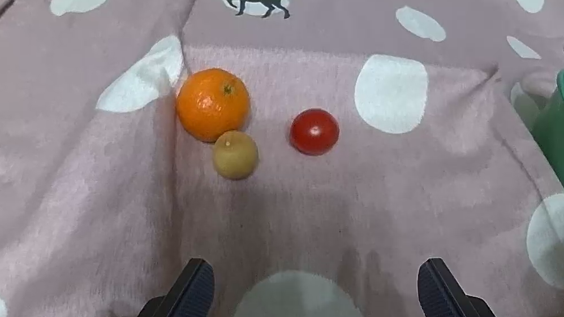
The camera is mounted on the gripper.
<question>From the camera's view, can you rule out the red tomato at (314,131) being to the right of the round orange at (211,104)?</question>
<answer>no</answer>
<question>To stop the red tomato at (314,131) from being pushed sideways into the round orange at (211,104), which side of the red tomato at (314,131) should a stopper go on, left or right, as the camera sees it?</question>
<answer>left</answer>
